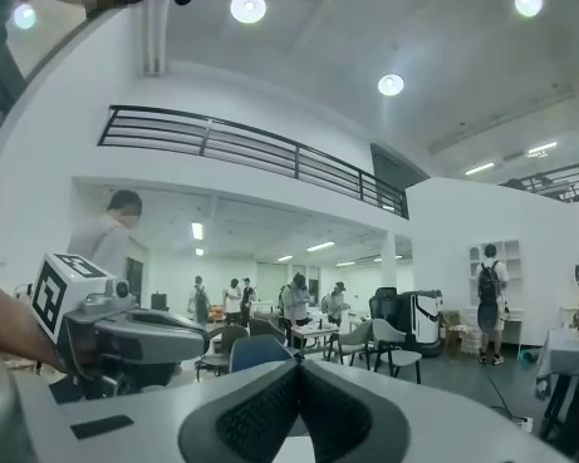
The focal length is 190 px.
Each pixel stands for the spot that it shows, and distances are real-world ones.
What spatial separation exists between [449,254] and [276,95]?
535.0 cm

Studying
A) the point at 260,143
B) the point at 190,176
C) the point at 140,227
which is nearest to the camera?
the point at 190,176

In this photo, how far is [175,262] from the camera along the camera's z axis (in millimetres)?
5929

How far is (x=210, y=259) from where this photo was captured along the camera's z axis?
21.079ft

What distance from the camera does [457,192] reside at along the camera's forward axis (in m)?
3.562

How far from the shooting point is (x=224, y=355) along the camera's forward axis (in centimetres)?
190.9

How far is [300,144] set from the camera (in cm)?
370.9

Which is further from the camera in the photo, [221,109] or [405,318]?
[221,109]

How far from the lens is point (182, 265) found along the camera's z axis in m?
6.014

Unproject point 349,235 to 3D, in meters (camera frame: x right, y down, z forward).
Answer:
(1.602, 0.077, 4.923)

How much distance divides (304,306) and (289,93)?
475.2 centimetres

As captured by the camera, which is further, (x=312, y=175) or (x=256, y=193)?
(x=312, y=175)

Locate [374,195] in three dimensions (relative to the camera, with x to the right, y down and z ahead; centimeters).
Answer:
(218.5, -98.8, 467.5)

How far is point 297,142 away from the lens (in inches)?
144.91

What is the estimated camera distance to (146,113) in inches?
109.21

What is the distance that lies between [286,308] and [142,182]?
3.162 metres

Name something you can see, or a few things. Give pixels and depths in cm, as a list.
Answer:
- railed mezzanine (259, 149): 331.6 cm

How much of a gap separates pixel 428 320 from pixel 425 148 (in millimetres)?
6998
